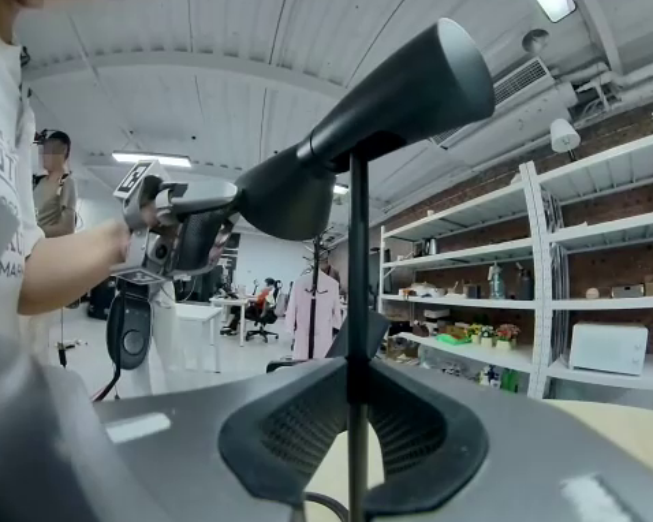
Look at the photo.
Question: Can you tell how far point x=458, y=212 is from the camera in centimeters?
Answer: 162 cm

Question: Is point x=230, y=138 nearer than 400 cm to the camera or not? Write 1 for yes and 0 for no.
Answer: 1

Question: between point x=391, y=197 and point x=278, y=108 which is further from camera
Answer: point x=391, y=197

